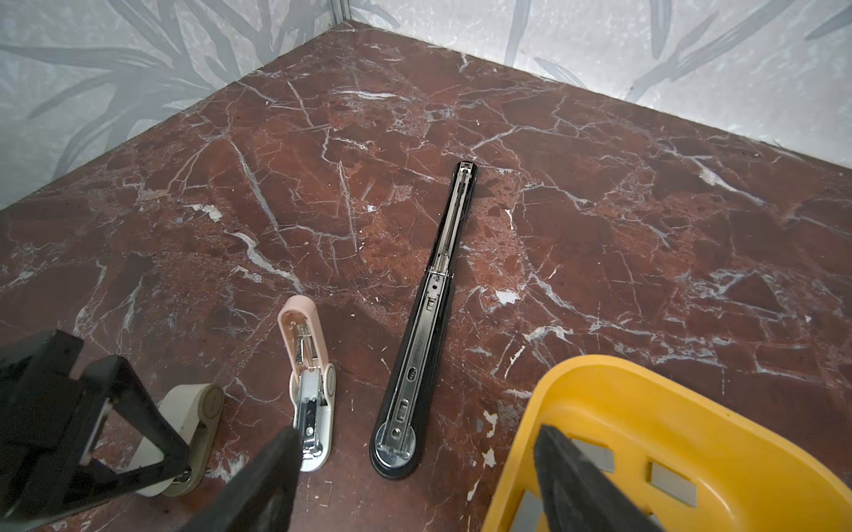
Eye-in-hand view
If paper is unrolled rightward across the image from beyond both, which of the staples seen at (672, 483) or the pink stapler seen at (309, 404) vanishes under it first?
The pink stapler.
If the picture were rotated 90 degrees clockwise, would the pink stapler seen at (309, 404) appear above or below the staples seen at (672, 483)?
Above.
